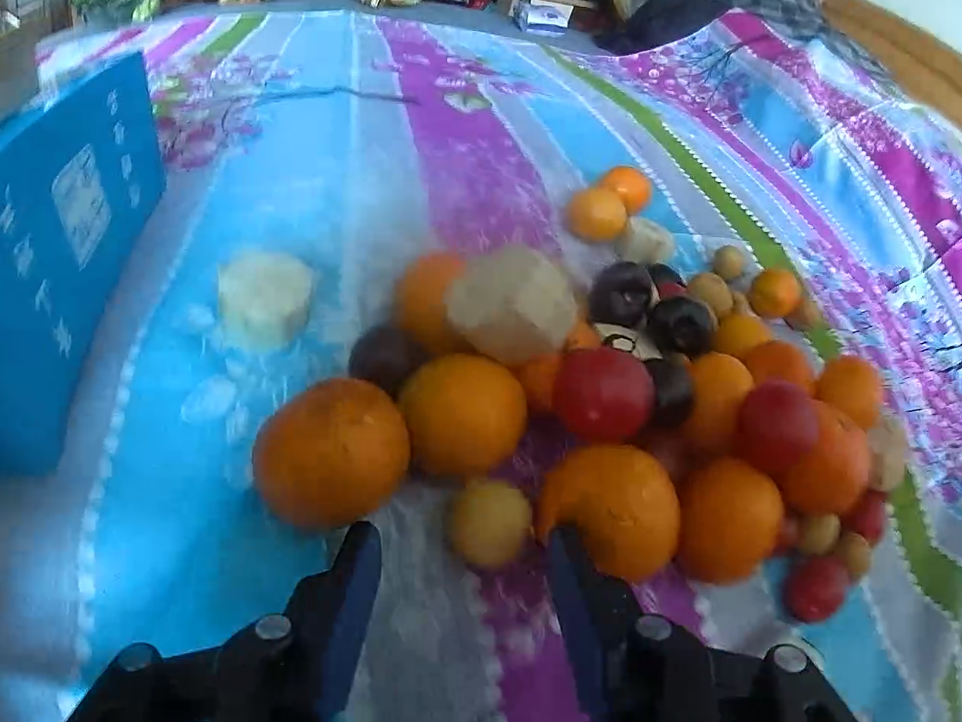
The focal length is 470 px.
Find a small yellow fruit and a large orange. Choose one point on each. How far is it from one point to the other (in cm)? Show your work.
Small yellow fruit: pixel (490, 521), depth ≈ 12.3 cm
Large orange: pixel (331, 462), depth ≈ 10.2 cm
Difference in the image plane ≈ 4.1 cm
Depth difference = 12.3 - 10.2 = 2.1 cm
Total distance = √(difference in the image plane² + depth difference²) = √(4.1² + 2.1²) = 4.6 cm
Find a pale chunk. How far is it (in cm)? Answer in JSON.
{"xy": [265, 296], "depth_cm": 13.9}
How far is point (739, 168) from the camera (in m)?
0.412
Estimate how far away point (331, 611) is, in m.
0.078
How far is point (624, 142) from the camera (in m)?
0.347
